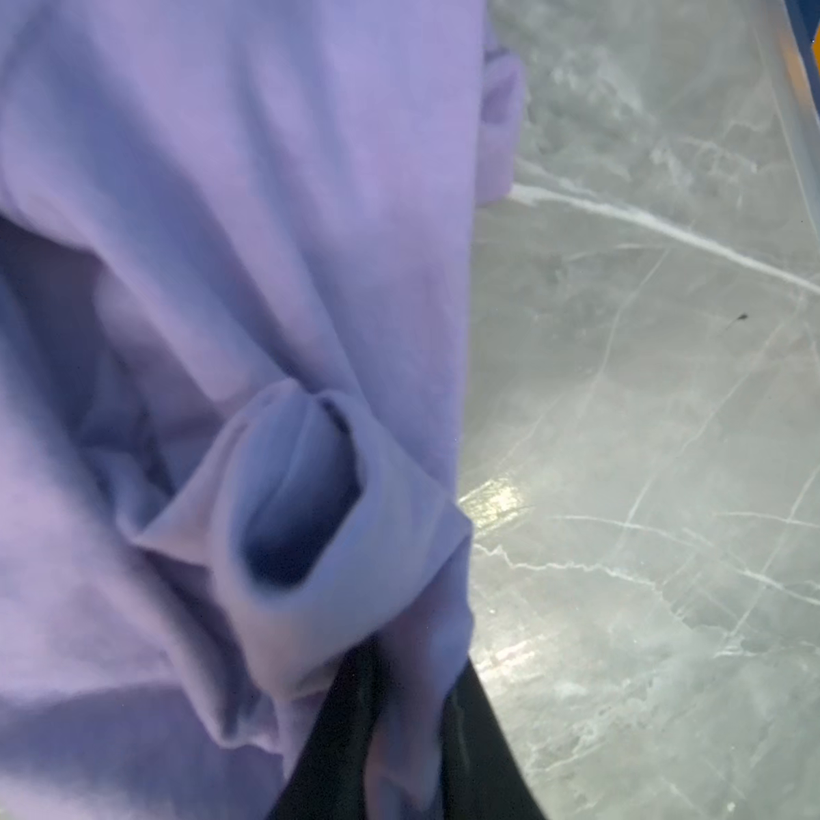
**Question:** How should I move — left/right, up/down — so the gripper aims at the cloth at (121, 284) (m)?
**Answer:** 0.059 meters to the left / 0.063 meters up

**Question:** How far forward is the cloth at (121, 284), measured from the fingertips along where the gripper points (m)?
**Answer:** ~0.036 meters

